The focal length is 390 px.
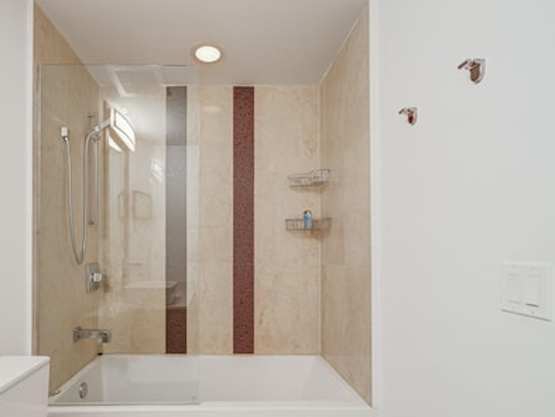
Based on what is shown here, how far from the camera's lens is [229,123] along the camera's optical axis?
2.78 metres

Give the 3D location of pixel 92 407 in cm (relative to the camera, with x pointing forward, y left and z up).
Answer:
(156, 84, -90)

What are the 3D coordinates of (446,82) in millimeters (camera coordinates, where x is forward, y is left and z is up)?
(1361, -514, 386)

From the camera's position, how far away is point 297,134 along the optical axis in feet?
9.35

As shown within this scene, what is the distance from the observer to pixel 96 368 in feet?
5.81

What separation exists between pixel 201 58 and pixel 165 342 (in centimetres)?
164

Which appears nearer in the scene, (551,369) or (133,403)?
(551,369)

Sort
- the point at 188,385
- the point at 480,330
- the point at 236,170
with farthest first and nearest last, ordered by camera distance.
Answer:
the point at 236,170 > the point at 188,385 > the point at 480,330

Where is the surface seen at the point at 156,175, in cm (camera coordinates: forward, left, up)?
(191, 63, 16)

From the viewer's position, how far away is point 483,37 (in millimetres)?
1198

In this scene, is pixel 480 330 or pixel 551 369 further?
pixel 480 330

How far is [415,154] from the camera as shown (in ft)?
5.09

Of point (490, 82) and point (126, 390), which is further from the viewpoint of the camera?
point (126, 390)

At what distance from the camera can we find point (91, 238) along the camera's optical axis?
6.08 ft

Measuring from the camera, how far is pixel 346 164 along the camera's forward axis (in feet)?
7.39

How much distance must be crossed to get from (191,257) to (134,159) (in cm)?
58

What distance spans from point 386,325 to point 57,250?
5.20 feet

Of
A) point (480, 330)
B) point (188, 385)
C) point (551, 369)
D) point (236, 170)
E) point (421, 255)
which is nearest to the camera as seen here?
point (551, 369)

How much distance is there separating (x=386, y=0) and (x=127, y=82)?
1.23 m

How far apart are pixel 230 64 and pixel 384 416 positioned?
209 centimetres

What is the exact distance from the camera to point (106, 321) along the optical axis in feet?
6.05

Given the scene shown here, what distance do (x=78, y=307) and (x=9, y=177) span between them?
0.72m

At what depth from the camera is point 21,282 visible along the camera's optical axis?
1556 mm
